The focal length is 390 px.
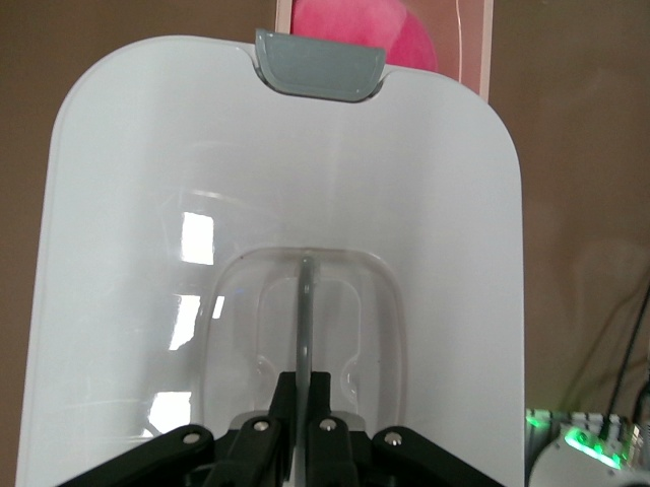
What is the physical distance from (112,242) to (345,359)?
0.122 meters

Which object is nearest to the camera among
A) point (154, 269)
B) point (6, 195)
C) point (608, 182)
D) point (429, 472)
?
point (429, 472)

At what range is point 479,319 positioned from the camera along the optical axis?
0.656ft

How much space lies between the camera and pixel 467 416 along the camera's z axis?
0.644 feet

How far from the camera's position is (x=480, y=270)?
0.201 metres

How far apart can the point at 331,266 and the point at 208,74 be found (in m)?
0.106

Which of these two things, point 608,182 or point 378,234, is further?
point 608,182

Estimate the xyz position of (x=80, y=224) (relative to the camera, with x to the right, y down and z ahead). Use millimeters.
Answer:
(-103, -10, 162)

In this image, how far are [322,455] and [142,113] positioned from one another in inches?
6.07

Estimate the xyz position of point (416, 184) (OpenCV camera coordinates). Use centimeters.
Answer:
(4.5, -3.3, 20.1)

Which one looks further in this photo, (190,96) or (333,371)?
(333,371)

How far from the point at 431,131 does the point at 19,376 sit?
0.478 m

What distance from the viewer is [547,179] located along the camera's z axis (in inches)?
24.62

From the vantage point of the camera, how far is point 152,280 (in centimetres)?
18.0

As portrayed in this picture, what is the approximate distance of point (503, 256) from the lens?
0.199 m

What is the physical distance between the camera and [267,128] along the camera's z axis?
187mm

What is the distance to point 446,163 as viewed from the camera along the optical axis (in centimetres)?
20.0

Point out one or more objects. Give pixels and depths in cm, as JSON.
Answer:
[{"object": "lid", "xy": [122, 304], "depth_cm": 17.3}]
